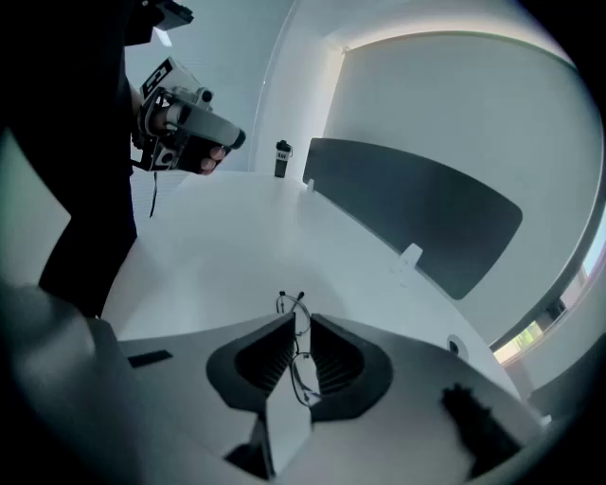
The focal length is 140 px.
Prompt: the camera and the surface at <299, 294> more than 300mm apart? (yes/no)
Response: no

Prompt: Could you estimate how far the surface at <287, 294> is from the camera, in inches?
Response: 7.7in

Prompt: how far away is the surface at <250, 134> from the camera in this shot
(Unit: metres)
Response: 0.694m

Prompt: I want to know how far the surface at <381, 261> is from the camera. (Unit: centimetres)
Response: 31.8cm

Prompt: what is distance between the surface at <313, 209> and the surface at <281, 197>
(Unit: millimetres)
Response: 132mm

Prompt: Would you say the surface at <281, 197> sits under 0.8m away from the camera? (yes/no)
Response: yes

